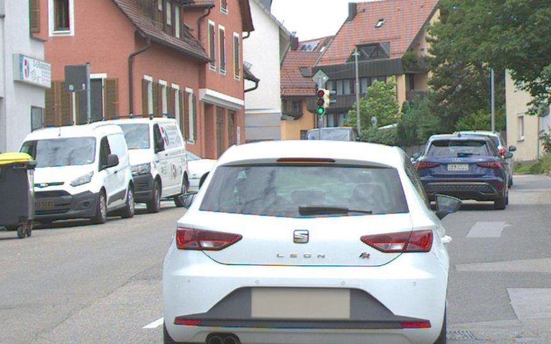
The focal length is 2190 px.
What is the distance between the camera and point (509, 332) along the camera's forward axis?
16.6m

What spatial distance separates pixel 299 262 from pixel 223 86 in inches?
2421

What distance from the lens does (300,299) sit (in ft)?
40.4

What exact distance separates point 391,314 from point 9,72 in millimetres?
36128

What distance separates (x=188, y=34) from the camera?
67.2m

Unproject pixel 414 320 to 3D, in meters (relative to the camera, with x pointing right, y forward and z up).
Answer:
(0.79, 12.38, -0.84)

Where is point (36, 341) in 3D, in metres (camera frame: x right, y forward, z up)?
(-1.75, 16.10, -1.23)

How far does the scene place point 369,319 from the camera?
12.3 metres

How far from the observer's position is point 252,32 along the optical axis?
78.9m

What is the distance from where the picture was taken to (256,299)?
12.4 m

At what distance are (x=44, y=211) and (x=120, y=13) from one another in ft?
101

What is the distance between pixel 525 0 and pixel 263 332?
66742 millimetres

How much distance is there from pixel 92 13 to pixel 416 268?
52.8m

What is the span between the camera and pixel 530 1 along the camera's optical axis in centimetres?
7816

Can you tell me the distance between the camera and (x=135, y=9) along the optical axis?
64399 mm

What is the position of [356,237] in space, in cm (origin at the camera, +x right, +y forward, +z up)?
(46, 1240, -37)

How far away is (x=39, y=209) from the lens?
34.1 m
